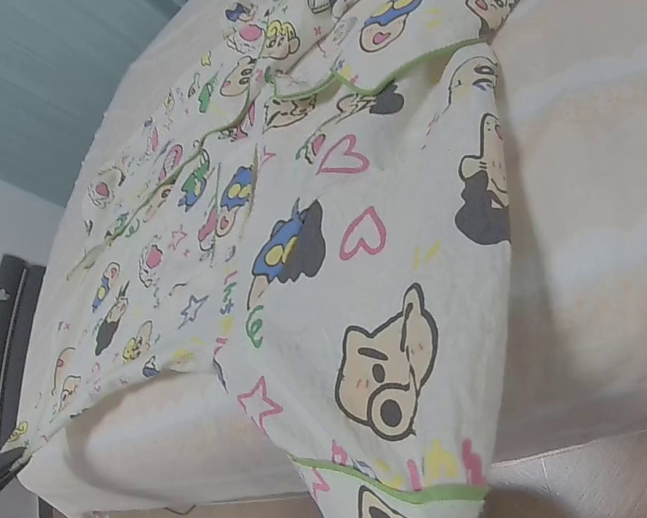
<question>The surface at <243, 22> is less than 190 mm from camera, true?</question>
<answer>No</answer>
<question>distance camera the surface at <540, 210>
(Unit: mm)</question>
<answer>Approximately 117 mm</answer>
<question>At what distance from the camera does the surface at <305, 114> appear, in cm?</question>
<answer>Approximately 23.4 cm</answer>
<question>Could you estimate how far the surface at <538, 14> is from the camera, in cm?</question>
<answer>Approximately 15.7 cm</answer>
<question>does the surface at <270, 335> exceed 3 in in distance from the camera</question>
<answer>Yes</answer>
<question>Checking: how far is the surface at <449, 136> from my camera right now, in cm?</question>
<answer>Approximately 13.4 cm</answer>
